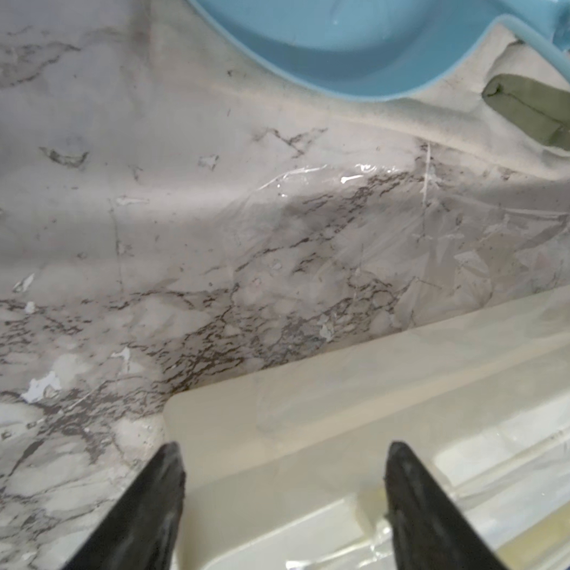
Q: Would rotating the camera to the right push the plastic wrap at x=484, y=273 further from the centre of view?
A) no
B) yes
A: A
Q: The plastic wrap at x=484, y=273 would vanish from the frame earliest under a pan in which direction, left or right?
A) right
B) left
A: B
